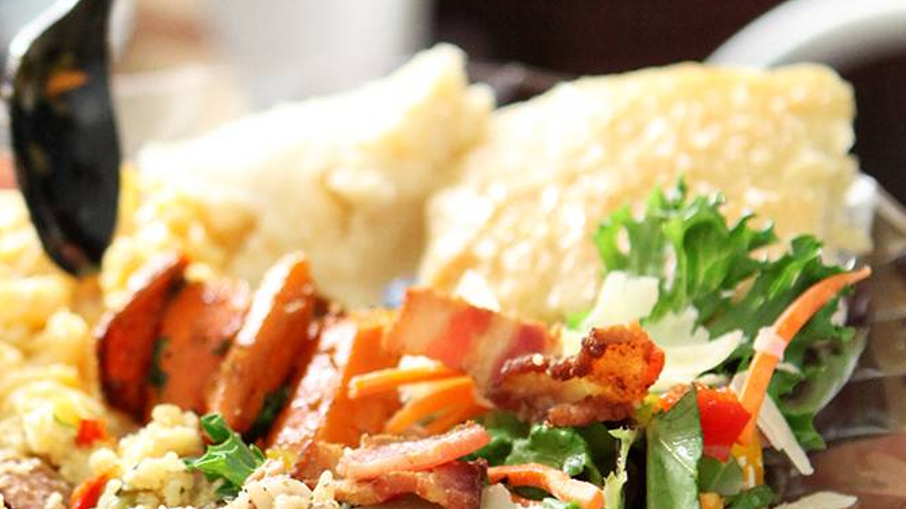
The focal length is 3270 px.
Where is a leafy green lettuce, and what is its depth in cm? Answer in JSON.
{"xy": [739, 287], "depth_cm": 55.7}
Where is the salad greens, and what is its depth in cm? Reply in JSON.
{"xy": [643, 466], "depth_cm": 51.6}
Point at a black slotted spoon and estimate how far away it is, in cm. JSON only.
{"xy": [74, 78], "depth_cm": 60.2}
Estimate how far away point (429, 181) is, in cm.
61.3
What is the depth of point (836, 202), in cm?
59.3
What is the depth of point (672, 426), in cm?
51.5
